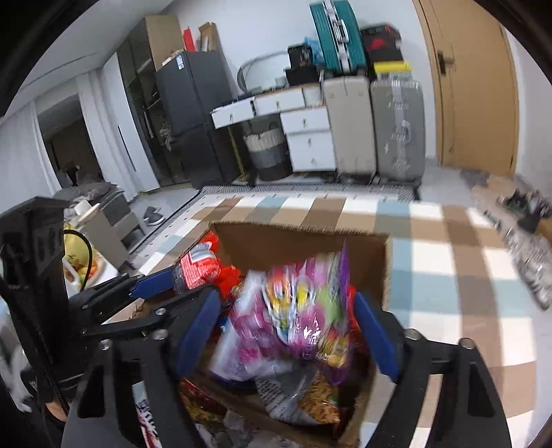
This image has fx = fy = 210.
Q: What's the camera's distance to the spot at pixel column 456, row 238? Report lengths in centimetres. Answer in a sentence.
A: Seen from the camera, the spot at pixel column 456, row 238 lies at a depth of 31.6 centimetres.
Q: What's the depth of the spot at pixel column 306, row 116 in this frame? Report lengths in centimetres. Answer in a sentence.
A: The estimated depth of the spot at pixel column 306, row 116 from the camera is 170.9 centimetres.
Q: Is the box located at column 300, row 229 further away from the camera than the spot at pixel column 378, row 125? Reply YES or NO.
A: NO
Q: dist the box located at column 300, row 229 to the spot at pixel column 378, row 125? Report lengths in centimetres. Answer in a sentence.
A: The real-world distance between the box located at column 300, row 229 and the spot at pixel column 378, row 125 is approximately 175.8 centimetres.
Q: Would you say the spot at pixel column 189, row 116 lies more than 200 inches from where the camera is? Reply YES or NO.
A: NO
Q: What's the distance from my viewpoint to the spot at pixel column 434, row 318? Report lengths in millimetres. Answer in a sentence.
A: In this image, the depth of the spot at pixel column 434, row 318 is roughly 221 millimetres.
